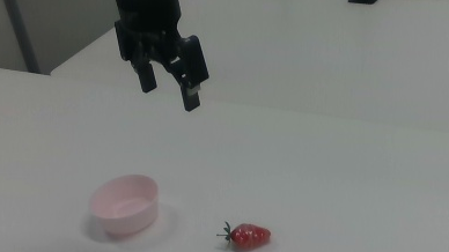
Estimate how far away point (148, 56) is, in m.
0.912
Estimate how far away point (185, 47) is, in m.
0.848
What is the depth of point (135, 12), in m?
0.839
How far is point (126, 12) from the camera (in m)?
0.847
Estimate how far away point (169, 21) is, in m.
0.857
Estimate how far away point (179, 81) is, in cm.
88.5
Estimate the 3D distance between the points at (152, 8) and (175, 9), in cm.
3.5
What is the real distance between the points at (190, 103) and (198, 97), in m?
0.013
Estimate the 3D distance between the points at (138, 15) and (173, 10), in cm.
4.4
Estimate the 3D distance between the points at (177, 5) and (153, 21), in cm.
4.1
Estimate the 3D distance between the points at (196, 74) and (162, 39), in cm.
5.9
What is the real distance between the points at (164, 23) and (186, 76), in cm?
7.0
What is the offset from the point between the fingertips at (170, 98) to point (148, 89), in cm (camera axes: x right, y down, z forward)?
-3.3, -1.4, 2.4
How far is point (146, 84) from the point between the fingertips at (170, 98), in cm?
4.5
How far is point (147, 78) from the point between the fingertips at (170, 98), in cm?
4.8
